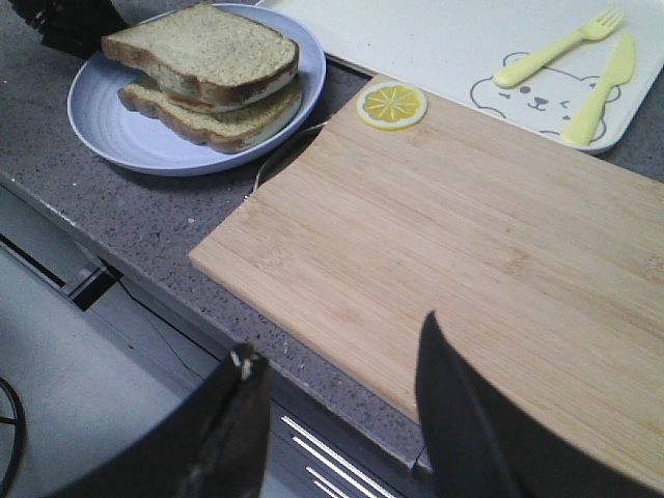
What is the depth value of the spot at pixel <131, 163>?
386 mm
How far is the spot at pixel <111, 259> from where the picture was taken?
392 mm
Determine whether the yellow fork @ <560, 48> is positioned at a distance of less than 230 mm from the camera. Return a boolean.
false
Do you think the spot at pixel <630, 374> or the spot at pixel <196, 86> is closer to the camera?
the spot at pixel <630, 374>
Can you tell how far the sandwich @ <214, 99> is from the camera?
390 mm
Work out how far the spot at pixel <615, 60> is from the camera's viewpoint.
462 mm
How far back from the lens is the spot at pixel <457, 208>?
363 mm
